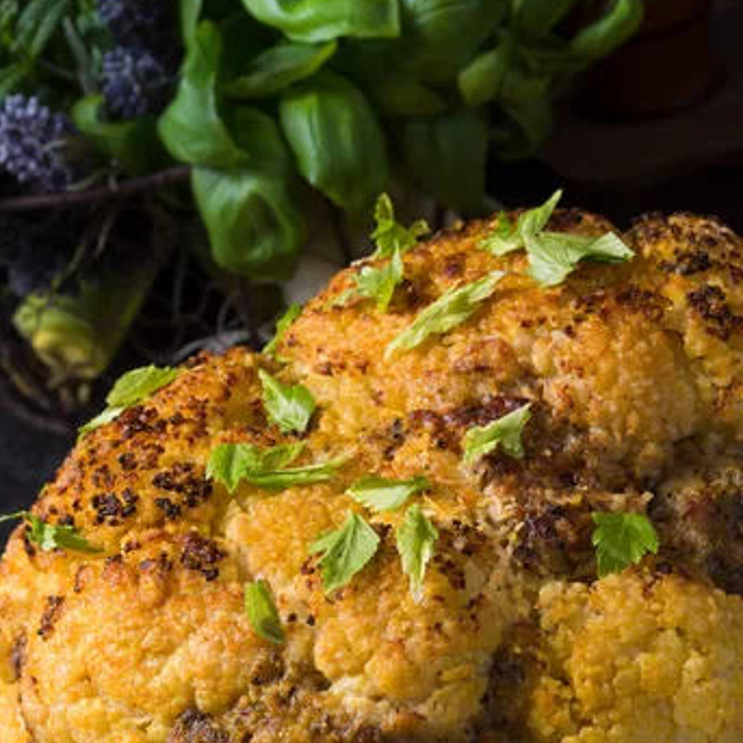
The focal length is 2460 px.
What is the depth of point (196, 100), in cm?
69.4
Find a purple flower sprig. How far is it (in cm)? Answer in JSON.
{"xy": [24, 139], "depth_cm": 71.2}
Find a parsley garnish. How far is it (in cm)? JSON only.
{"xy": [551, 245], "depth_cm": 53.8}
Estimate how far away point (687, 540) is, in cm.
51.5
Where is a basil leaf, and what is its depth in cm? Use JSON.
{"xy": [254, 202], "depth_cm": 70.3}
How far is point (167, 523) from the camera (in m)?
0.525
